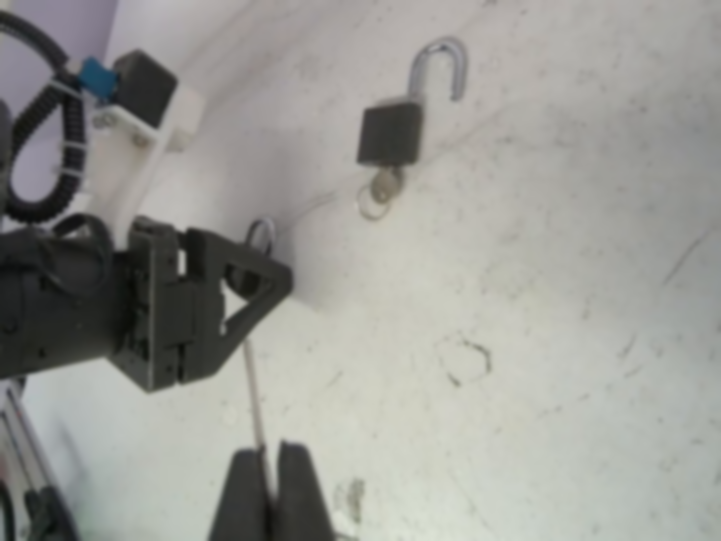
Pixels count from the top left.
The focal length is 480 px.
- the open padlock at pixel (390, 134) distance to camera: 24 centimeters
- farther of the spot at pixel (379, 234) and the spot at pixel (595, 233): the spot at pixel (379, 234)
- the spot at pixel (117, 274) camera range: 21 centimeters
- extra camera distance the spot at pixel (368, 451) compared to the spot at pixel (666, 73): 6 centimeters
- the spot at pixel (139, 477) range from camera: 37 centimeters
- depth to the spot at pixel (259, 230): 32 centimeters
